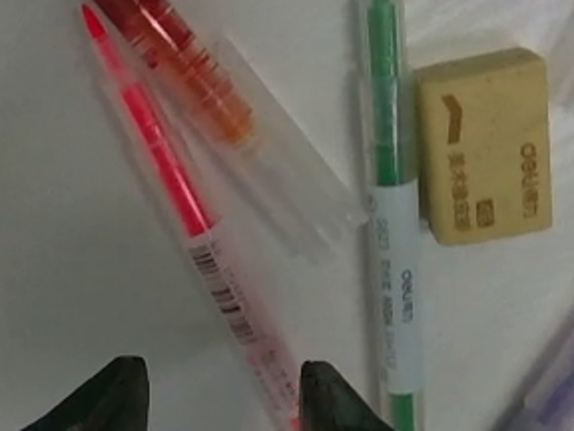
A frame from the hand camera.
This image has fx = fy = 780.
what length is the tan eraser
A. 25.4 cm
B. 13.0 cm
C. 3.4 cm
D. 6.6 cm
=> C. 3.4 cm
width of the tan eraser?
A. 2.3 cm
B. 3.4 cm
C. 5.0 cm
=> A. 2.3 cm
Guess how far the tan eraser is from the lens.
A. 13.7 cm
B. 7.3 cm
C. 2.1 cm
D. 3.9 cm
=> A. 13.7 cm
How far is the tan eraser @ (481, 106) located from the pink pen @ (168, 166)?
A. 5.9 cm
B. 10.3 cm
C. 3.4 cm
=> A. 5.9 cm
